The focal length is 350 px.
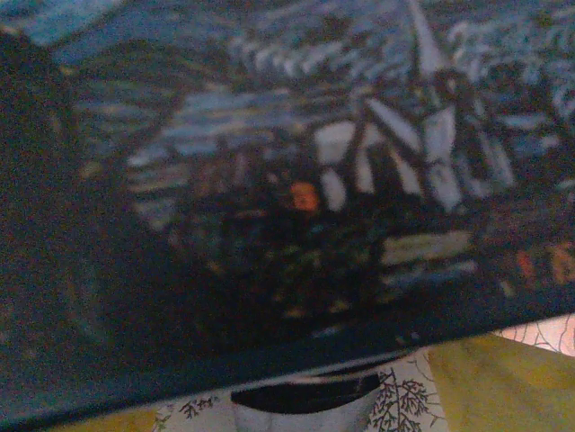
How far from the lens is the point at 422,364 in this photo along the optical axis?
9.9 cm

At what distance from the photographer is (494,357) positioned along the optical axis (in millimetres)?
73

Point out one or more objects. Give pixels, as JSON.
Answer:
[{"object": "padlock", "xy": [305, 400]}]

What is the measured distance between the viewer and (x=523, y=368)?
0.232 feet

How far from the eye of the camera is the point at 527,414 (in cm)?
5.5

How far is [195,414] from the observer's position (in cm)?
9.4

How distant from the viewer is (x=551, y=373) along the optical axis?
6.8 cm

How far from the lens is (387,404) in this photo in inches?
3.81
